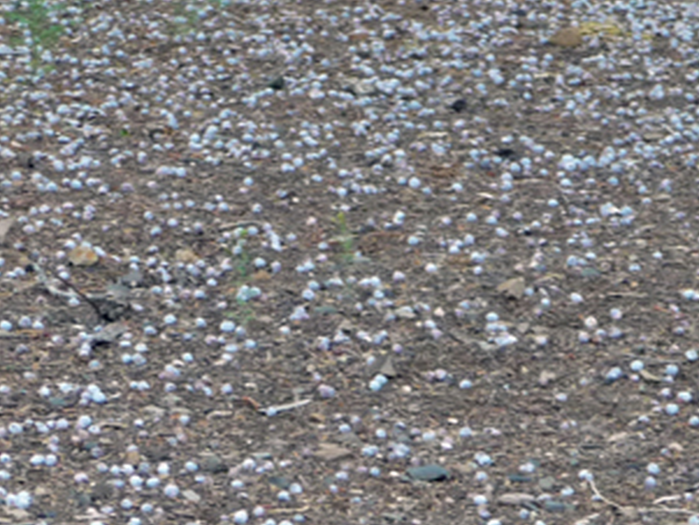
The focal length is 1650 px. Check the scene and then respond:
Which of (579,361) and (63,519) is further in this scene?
(579,361)

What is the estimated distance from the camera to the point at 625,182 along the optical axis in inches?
227

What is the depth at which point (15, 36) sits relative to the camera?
7.42 metres

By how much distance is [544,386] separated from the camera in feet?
14.8

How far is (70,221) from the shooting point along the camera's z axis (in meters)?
5.55

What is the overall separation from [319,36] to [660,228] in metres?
2.37

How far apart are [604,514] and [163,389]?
4.26ft

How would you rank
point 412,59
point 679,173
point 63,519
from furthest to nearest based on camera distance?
1. point 412,59
2. point 679,173
3. point 63,519

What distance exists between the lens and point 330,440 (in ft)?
14.0

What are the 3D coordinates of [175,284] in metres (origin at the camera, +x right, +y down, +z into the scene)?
(-0.54, 0.07, 5.13)

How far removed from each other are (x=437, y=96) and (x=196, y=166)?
114 cm

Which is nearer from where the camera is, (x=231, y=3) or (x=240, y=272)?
(x=240, y=272)

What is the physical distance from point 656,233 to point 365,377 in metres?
1.31

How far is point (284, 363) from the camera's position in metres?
4.66

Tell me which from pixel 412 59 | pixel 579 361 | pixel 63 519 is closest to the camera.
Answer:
pixel 63 519

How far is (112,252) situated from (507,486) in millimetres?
1844

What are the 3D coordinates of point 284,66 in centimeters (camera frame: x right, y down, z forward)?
(-27, -82, 693)

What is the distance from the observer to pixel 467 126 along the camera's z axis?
630 centimetres

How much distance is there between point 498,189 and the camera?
5.76 metres

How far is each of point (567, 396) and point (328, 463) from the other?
722 mm

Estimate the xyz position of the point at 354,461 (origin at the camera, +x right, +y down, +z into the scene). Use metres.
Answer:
(0.01, 0.50, 4.17)

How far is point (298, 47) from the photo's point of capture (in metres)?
7.13

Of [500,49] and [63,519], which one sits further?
[500,49]
